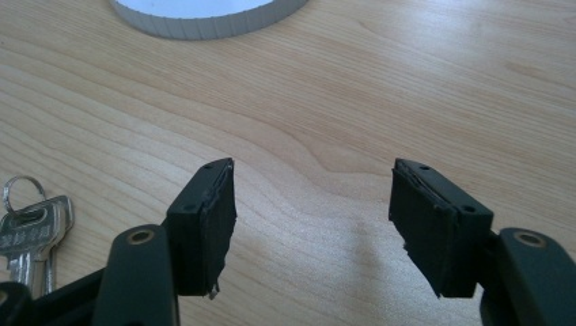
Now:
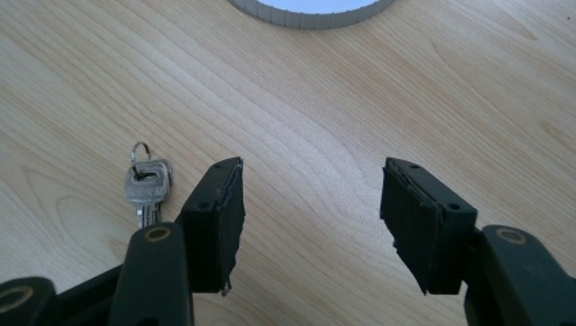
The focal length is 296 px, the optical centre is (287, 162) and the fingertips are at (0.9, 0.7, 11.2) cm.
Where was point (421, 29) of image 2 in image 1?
[344, 13]
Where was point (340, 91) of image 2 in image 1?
[271, 82]
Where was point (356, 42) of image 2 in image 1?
[280, 37]
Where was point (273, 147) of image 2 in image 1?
[202, 154]
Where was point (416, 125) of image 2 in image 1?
[366, 95]
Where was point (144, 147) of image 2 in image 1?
[34, 185]
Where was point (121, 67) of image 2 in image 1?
[19, 111]
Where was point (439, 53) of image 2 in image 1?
[369, 28]
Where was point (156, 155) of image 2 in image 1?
[54, 194]
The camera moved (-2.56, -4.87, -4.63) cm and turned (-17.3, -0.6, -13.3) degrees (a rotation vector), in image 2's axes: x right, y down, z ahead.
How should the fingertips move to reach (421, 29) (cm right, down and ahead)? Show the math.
In image 1: (344, 13)
Lens distortion: small
Corrected for the turn = (344, 13) rotated by (17.3, 0.6, 13.3) degrees = (413, -100)
Parallax in y = -100 - 29 = -129 px
Pixels from centre = -100 - 162 = -262 px
Depth = (focal length × move down - pixels from centre × move ahead) / parallax = (296 × (-4.87) - (-262) × (-4.63)) / (-129) = (-1441.52 - 1213.06) / (-129) = -2654.58 / (-129) = 20.6 cm
Right of the camera = (x - centre x) × depth / focal length = (421 - 287) × 20.6 / 296 = 9.3 cm
Down from the camera = (y - centre y) × depth / focal length = (29 - 162) × 20.6 / 296 = -9.3 cm
From the fingertips = (right, down, depth) - fingertips = (9.3, -9.3, 20.6) - (0.9, 0.7, 11.2) = (8.4, -10.0, 9.4) cm
Would the fingertips close on that exact spot? no
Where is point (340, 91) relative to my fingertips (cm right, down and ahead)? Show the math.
In image 1: (271, 82)
Lens distortion: small
Corrected for the turn = (271, 82) rotated by (17.3, 0.6, 13.3) degrees = (305, -27)
Parallax in y = -27 - 91 = -118 px
Pixels from centre = -27 - 162 = -189 px
Depth = (focal length × move down - pixels from centre × move ahead) / parallax = (296 × (-4.87) - (-189) × (-4.63)) / (-118) = (-1441.52 - 875.07) / (-118) = -2316.59 / (-118) = 19.6 cm
Right of the camera = (x - centre x) × depth / focal length = (340 - 287) × 19.6 / 296 = 3.5 cm
Down from the camera = (y - centre y) × depth / focal length = (91 - 162) × 19.6 / 296 = -4.7 cm
From the fingertips = (right, down, depth) - fingertips = (3.5, -4.7, 19.6) - (0.9, 0.7, 11.2) = (2.6, -5.4, 8.4) cm
Would the fingertips close on that exact spot? no
